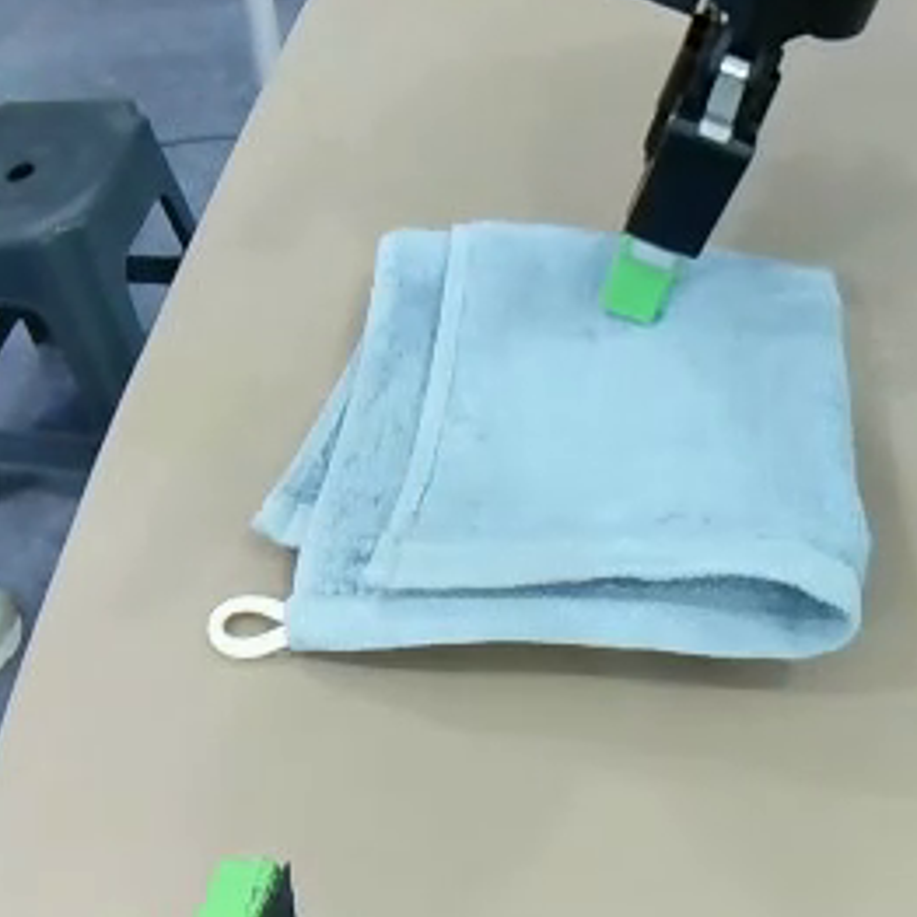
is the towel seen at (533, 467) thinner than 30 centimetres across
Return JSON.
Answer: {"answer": true}
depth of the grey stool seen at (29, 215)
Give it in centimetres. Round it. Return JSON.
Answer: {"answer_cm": 122}
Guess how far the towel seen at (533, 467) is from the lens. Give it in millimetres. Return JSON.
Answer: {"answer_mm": 444}
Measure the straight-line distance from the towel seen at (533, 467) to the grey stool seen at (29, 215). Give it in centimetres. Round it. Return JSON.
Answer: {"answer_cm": 105}
